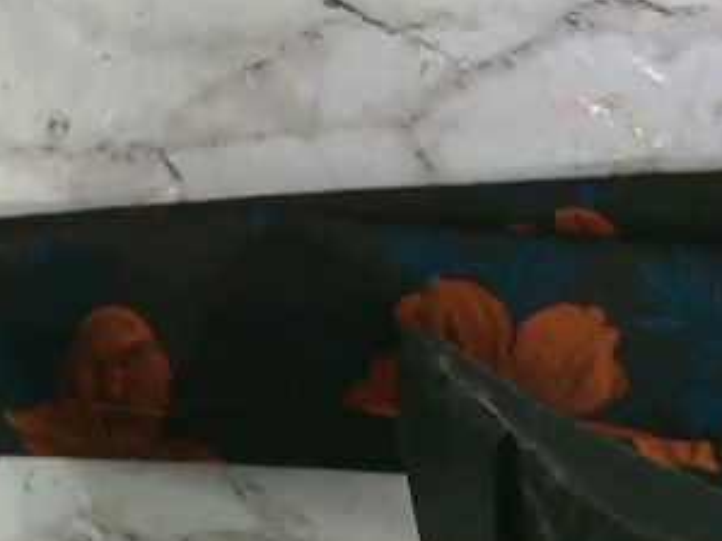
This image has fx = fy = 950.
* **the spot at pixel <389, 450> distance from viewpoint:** 7 inches.
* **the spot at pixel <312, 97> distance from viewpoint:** 6 inches.
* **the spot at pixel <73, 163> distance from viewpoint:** 6 inches.
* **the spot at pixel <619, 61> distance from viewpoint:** 6 inches.
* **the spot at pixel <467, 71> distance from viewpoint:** 6 inches.
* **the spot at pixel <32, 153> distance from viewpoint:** 6 inches.
